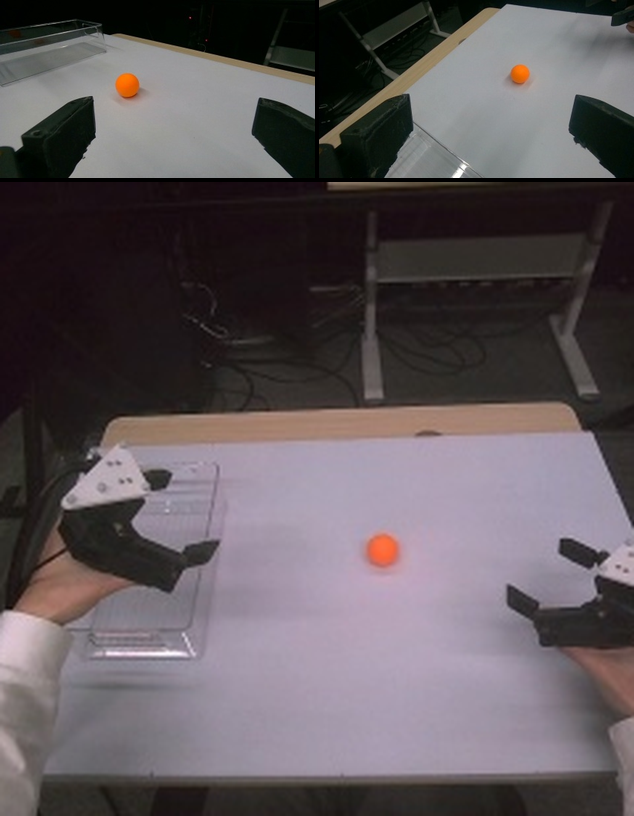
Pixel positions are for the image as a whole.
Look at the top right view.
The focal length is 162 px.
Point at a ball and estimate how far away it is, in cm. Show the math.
Position in the image: (519, 74)
Opposite edges: (519, 64), (519, 84)
Apparent span = 84 - 64 = 20 px
Real span ≈ 4.1 cm
Depth = focal length × real span / apparent span = 162 × 4.1 / 20 = 33.2 cm
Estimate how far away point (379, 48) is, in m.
1.83
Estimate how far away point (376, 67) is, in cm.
171.1
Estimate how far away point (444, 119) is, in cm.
34.1
